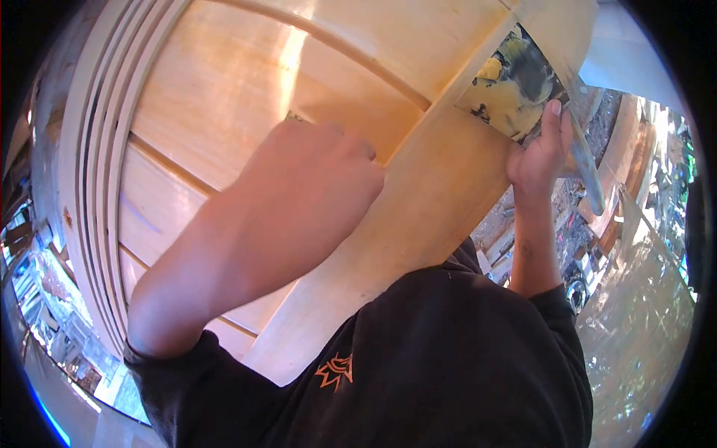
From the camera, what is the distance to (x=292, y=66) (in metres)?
0.18

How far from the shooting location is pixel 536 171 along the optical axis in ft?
0.54

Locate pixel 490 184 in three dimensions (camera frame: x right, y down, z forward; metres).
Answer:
(0.163, -0.057, 0.232)

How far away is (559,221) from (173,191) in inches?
95.89

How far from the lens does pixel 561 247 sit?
5.132ft

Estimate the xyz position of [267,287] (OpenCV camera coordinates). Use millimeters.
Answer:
(-41, 26, 104)

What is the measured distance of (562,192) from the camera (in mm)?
1346

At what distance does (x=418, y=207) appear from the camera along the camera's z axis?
243 millimetres

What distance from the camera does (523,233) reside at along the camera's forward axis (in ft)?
0.72

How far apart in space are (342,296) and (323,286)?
0.03 m

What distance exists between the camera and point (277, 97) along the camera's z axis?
19.4 centimetres

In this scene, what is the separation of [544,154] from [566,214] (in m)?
2.20

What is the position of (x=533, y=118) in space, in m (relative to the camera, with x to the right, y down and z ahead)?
(0.184, -0.116, 0.156)

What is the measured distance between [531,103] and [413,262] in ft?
0.76

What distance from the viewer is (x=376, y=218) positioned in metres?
0.25

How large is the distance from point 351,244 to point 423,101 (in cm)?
17.8

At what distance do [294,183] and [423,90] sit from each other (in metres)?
0.18

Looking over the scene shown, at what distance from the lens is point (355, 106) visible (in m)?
0.21
